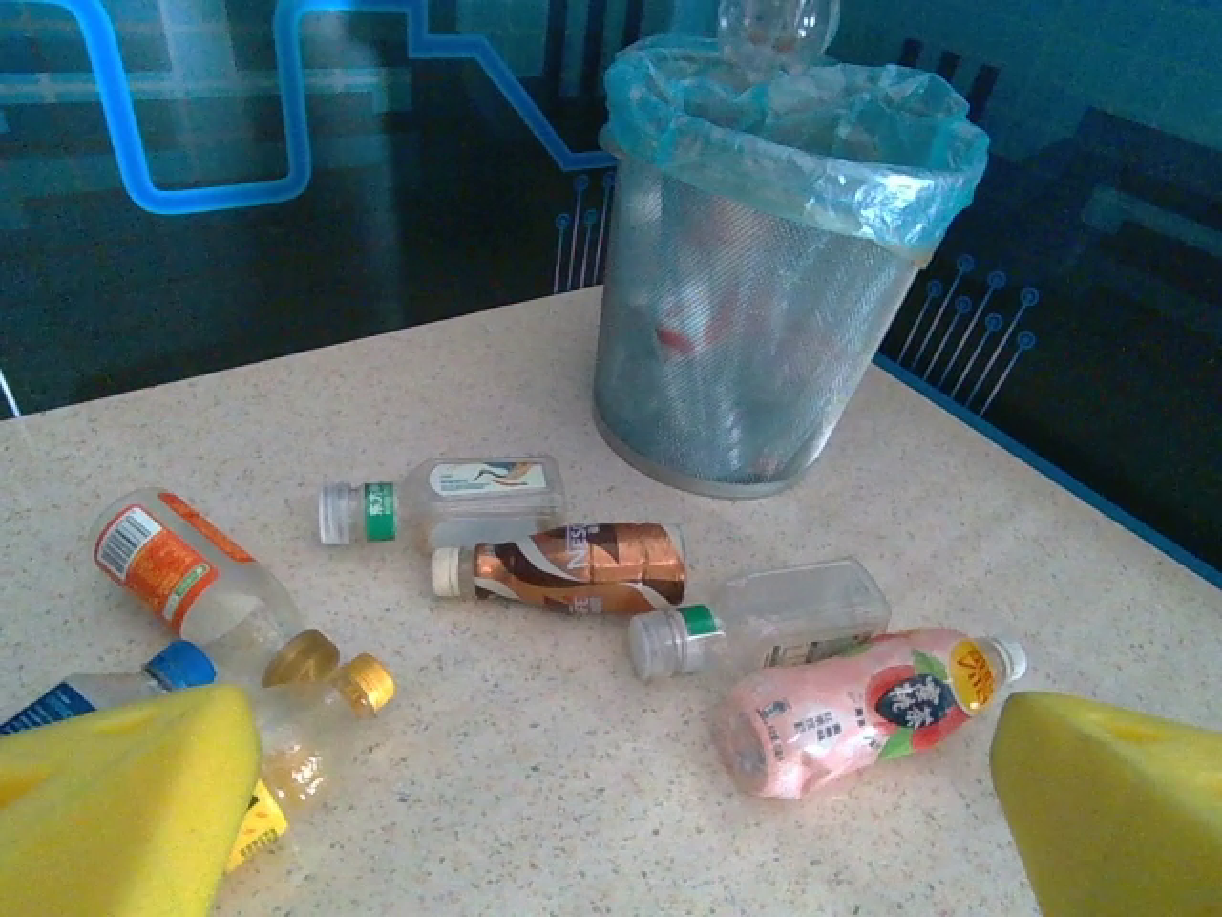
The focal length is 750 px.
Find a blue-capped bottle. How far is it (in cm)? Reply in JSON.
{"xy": [115, 682], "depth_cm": 36.9}
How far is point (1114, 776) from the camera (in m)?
0.07
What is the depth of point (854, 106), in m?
0.56
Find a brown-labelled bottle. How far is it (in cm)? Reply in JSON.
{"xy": [564, 568], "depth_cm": 47.0}
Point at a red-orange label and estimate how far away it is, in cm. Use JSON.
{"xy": [182, 564], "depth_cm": 41.4}
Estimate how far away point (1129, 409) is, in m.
0.69
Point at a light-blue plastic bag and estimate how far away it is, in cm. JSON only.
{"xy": [841, 178], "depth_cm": 42.3}
